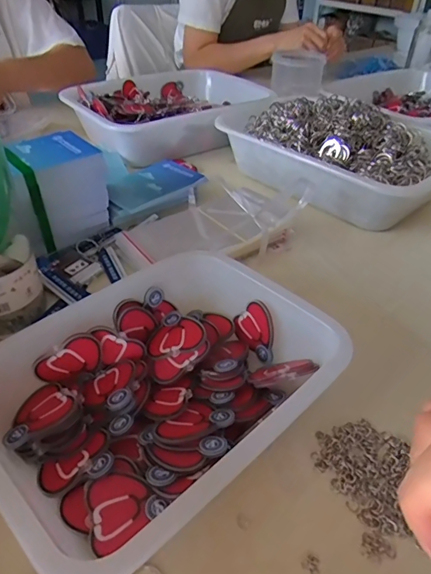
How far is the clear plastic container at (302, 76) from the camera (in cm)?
78.3
